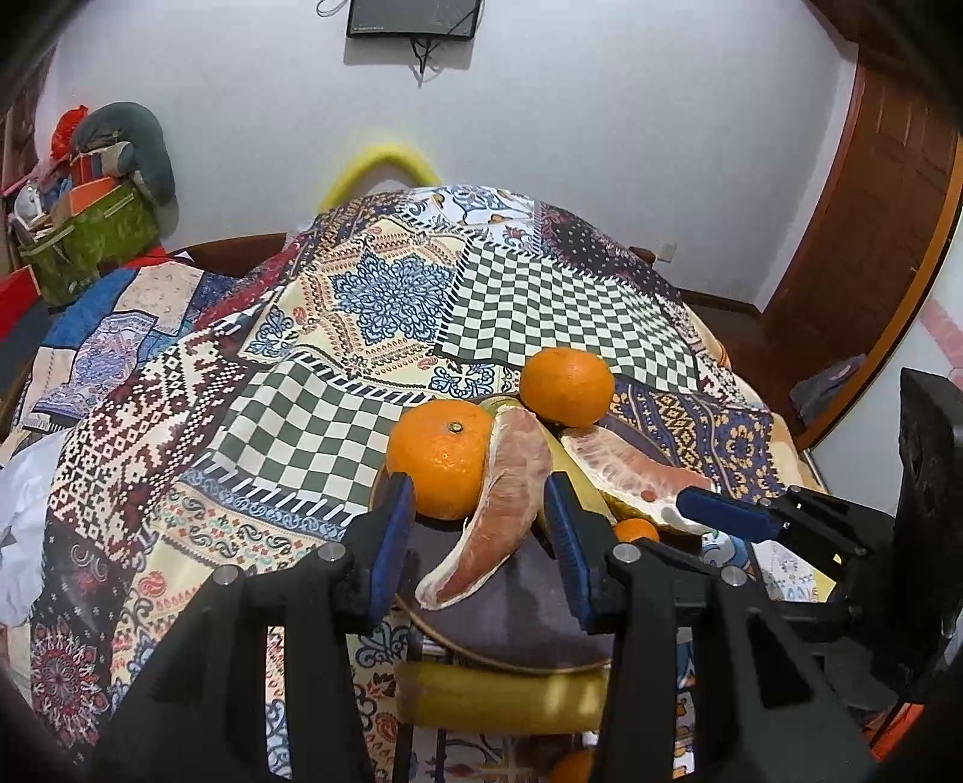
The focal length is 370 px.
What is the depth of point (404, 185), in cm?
115.6
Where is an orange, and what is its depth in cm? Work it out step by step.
Location: (563, 384)
Edges: (521, 372), (611, 399)
Size in the image = sqrt((611 - 521)^2 + (399 - 372)^2) = 94 px
Real size ≈ 6.1 cm
Depth = focal length * real size / size in the image = 370 * 6.1 / 94 = 24.0 cm
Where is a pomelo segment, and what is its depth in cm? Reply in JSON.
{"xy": [519, 458], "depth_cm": 16.6}
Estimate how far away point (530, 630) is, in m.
0.149
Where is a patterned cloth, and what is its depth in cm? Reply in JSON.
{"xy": [242, 444], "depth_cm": 18.6}
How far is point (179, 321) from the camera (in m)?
0.531
